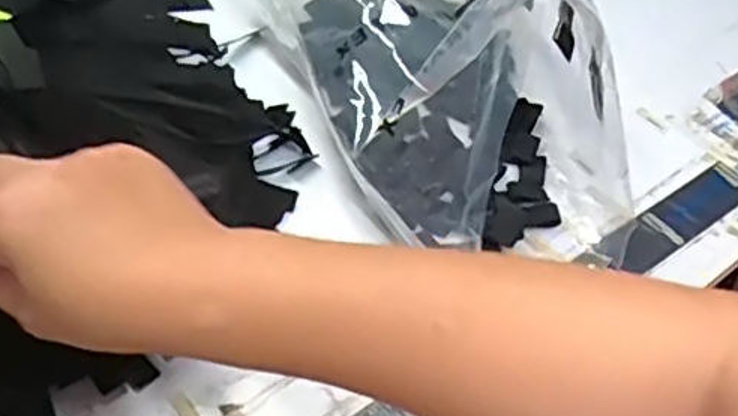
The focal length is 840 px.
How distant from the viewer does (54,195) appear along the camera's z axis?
0.330 m

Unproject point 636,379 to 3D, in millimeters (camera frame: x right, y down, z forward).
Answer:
(97, 62, 300)

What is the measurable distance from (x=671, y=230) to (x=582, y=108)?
0.115 meters

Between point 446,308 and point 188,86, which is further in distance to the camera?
point 188,86

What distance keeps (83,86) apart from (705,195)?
454mm

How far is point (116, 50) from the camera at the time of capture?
49.8 cm

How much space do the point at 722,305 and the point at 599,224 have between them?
292 mm

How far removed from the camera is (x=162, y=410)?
52.0 cm

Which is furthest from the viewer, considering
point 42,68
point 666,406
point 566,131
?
point 566,131

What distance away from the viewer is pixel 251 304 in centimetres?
32.2

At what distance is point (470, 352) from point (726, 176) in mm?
425

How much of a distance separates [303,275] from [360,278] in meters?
0.022

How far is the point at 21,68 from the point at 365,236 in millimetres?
263

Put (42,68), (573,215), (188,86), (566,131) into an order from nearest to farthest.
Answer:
1. (42,68)
2. (188,86)
3. (573,215)
4. (566,131)

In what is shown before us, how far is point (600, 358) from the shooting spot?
30.4 centimetres

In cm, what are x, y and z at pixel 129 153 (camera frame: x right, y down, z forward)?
(-10.1, -2.3, 36.3)

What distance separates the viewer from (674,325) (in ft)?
0.976

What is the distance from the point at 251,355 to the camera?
1.069 ft

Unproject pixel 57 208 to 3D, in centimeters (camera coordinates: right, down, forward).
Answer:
(-11.8, 0.0, 32.7)

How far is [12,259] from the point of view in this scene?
12.76 inches

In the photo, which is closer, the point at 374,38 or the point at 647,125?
the point at 374,38

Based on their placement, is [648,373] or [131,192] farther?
[131,192]

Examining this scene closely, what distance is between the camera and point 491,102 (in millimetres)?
480
